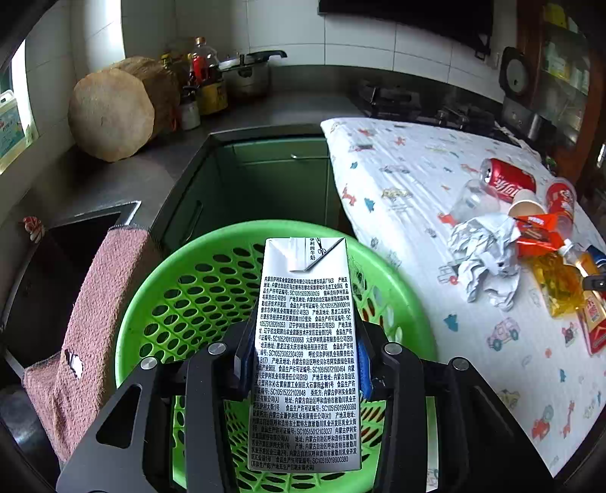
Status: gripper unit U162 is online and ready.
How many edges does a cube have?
A cube has twelve edges.
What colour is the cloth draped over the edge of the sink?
Dusty pink
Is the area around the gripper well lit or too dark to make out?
It is well lit, and the objects there are easy to make out.
Camera distance of the green basket near (170,303)? Reply in plain English.
Approximately 8.3 in.
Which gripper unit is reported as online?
The gripper unit reported as online is U162.
Which is the far one, pixel (451,231) or pixel (294,424)? Reply in plain English.
Probably pixel (451,231).
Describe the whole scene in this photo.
A black gripper holds a carton covered in small printed text over a green plastic basket in a kitchen. To the right, a surface with a patterned white cover holds a pile of cans, bottles and crumpled paper. Behind are a dark countertop, a round wooden block, some bottles and a gas stove.
How much farther from the camera is the table near (397,170) than the grey milk carton near (305,341)? Reply in plain English.
Around 10.1 in, I think.
